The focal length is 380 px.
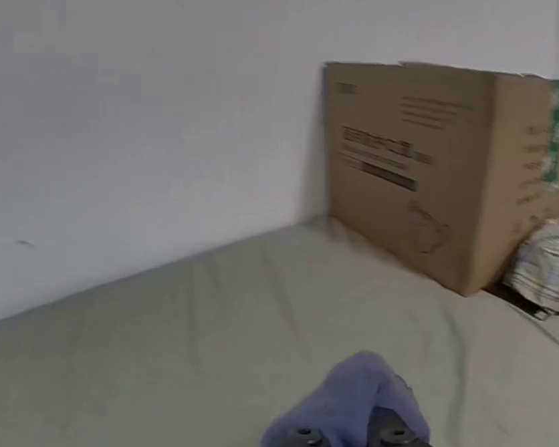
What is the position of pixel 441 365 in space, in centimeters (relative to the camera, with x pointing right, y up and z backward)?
(28.1, -25.4, -59.6)

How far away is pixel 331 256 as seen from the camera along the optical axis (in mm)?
1007

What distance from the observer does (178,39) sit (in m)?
0.90

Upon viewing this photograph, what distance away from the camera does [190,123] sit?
1.00 meters

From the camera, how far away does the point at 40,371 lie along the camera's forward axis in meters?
0.69

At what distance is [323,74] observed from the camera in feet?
3.63

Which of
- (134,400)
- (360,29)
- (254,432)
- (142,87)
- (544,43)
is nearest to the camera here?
(254,432)

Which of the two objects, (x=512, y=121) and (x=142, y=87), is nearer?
(x=512, y=121)

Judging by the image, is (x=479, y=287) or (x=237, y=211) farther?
(x=237, y=211)

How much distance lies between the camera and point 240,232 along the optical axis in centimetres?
117.3

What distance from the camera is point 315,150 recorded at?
118.9 cm

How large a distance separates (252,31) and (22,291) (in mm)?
950

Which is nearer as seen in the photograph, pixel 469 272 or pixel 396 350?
pixel 396 350

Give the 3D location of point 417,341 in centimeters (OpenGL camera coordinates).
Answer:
(25.9, -22.7, -66.5)

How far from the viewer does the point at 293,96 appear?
1.09 metres

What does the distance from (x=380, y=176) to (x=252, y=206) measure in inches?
15.77

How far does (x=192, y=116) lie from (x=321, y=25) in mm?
469

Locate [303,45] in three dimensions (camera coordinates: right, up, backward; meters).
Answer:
(0.053, 0.526, -1.045)

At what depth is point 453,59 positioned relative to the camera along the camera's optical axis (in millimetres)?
1285

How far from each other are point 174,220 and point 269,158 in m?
0.33

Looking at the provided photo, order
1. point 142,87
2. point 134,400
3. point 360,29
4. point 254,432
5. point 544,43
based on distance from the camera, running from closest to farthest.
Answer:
point 254,432
point 134,400
point 142,87
point 360,29
point 544,43

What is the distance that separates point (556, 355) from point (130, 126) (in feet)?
3.61

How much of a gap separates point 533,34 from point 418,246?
142.5cm
